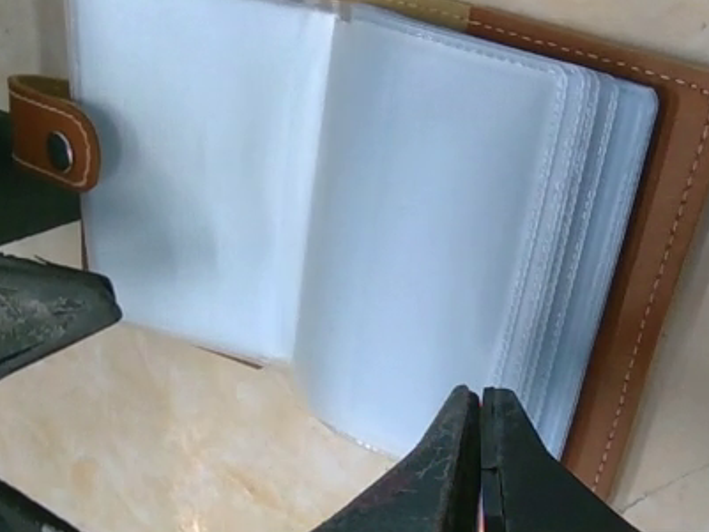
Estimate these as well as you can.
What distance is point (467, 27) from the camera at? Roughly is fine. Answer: 159 millimeters
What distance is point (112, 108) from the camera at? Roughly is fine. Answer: 192 millimeters
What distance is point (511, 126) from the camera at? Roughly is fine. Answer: 140 millimeters
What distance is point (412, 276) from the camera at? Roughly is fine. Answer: 162 millimeters
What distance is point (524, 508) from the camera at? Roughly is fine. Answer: 83 millimeters
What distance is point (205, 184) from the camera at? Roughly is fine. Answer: 192 millimeters
